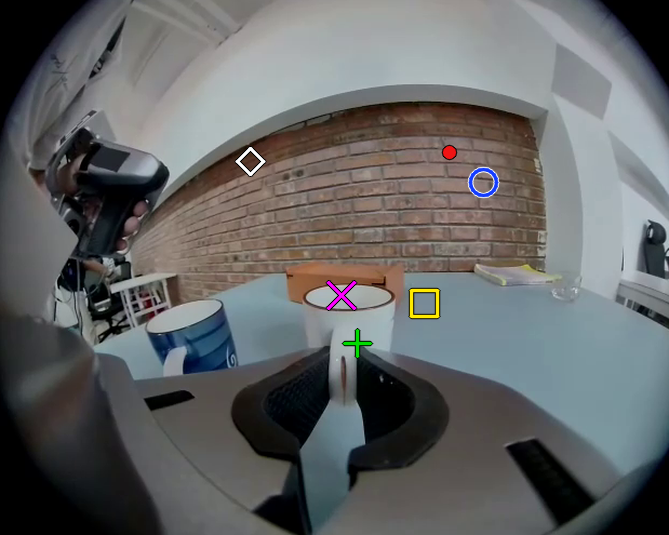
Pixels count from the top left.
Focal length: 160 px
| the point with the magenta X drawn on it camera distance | 148 mm |
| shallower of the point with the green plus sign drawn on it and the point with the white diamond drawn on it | The point with the green plus sign drawn on it |
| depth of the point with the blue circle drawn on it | 418 mm |
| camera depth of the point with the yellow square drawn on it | 307 mm |
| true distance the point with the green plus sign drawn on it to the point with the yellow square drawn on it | 269 mm |
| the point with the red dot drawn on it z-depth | 440 mm |
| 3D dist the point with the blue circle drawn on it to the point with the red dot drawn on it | 165 mm |
